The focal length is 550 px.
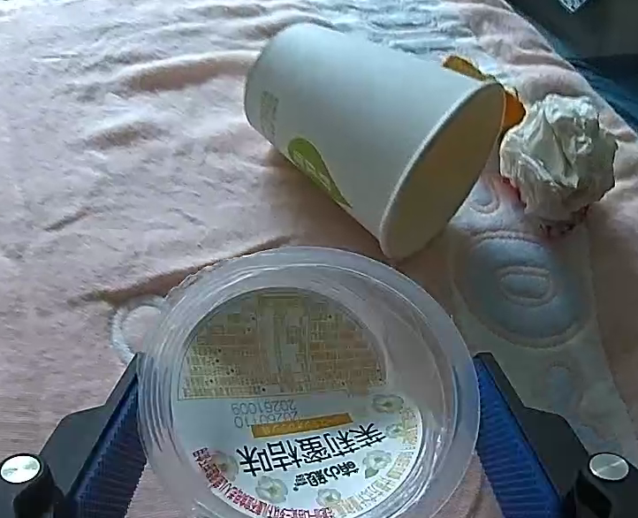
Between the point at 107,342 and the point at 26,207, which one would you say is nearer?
the point at 107,342

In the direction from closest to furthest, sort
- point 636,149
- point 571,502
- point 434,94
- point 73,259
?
point 571,502, point 434,94, point 73,259, point 636,149

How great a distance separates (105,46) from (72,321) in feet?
0.55

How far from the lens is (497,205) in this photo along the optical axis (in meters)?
0.23

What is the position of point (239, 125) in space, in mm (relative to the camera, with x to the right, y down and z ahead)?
(-36, -60, 238)

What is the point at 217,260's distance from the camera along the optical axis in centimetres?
19.6

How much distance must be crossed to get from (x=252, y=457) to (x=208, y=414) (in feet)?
0.04

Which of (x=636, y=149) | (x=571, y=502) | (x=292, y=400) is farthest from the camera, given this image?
(x=636, y=149)

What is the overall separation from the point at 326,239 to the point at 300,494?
122 millimetres

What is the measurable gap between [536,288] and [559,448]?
0.446 feet

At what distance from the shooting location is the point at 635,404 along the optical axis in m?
0.18

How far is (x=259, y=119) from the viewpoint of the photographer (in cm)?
20.8

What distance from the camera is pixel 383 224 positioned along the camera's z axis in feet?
0.56

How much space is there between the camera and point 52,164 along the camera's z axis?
0.21 metres

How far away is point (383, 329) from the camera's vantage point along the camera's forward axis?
119 mm

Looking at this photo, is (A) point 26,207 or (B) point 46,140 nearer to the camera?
(A) point 26,207

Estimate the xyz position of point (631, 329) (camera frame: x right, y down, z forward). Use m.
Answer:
(0.131, 0.031, 0.201)

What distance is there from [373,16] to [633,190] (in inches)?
7.38

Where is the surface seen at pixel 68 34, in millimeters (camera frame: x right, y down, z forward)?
(-142, -125, 267)

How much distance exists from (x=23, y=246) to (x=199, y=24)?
0.548ft

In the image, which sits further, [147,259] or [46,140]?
[46,140]

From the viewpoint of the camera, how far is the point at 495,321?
0.649ft

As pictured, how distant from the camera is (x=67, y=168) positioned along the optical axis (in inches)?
8.30
